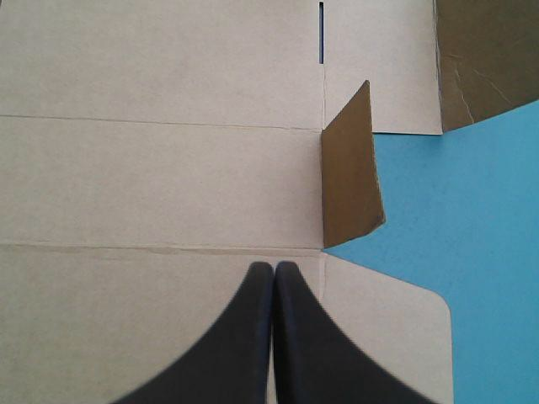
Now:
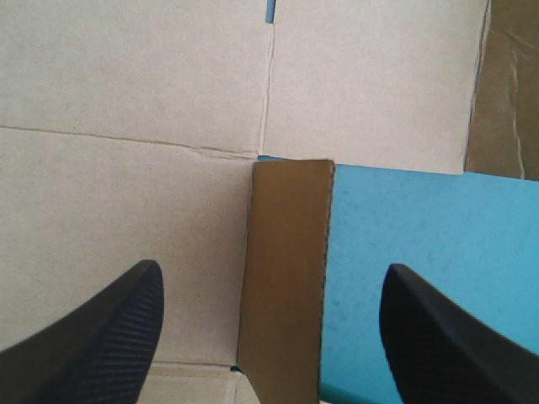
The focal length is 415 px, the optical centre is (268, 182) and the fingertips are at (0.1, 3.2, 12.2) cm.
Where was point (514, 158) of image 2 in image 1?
[466, 115]
